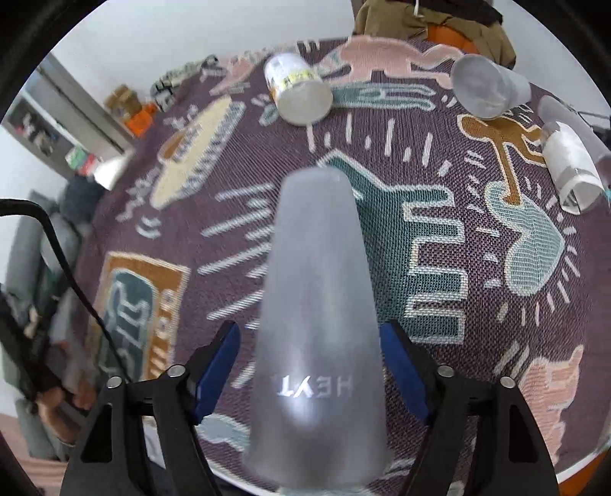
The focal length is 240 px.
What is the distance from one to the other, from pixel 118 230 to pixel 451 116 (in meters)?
0.47

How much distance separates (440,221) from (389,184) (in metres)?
0.06

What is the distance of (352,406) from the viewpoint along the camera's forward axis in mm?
88

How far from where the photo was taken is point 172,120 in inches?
12.53

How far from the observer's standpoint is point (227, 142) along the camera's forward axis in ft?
0.86

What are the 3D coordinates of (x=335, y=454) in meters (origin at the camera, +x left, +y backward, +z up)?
(-0.011, -0.077, -0.084)

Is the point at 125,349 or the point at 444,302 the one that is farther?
the point at 125,349

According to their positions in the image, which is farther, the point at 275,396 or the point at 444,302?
the point at 444,302

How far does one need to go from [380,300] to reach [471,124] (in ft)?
0.79

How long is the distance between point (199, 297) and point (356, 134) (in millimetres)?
224

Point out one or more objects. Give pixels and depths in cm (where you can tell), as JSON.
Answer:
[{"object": "white labelled plastic bottle", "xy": [298, 90], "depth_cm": 19.3}, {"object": "frosted translucent plastic cup", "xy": [317, 324]}]

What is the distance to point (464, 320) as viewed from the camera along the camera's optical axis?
14.3cm

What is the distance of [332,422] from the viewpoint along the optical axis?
0.273ft

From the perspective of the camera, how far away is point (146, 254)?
232 millimetres

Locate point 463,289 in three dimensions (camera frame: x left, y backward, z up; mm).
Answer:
(-117, -150, -21)

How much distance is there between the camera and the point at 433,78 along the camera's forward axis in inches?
9.17

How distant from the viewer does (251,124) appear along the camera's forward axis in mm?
263
